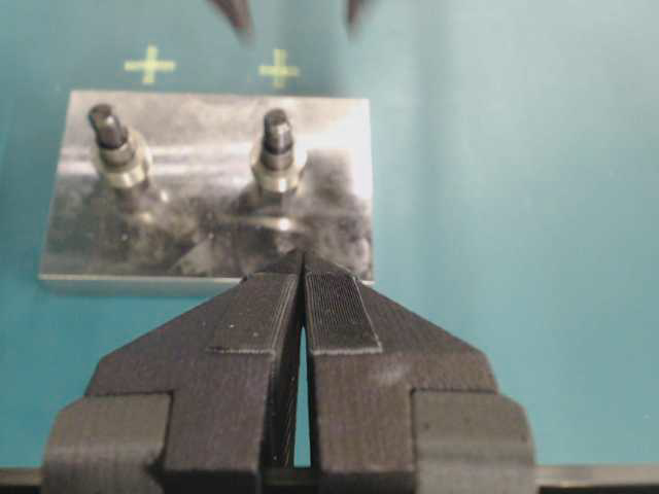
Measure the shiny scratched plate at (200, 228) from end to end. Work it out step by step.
Real size ≈ 14.8 cm
Edge pixels: (55, 190), (371, 200)
Size in the image = √((371 - 55)² + (200 - 190)²) = 316 px
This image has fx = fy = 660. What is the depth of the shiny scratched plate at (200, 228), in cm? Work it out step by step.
Depth = focal length · real size / size in the image = 660 · 14.8 / 316 = 30.9 cm
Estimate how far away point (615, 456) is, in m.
0.290
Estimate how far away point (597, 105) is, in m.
0.366
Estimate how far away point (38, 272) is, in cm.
28.9
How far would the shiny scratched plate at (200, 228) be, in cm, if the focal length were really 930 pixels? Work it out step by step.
Depth = focal length · real size / size in the image = 930 · 14.8 / 316 = 43.6 cm
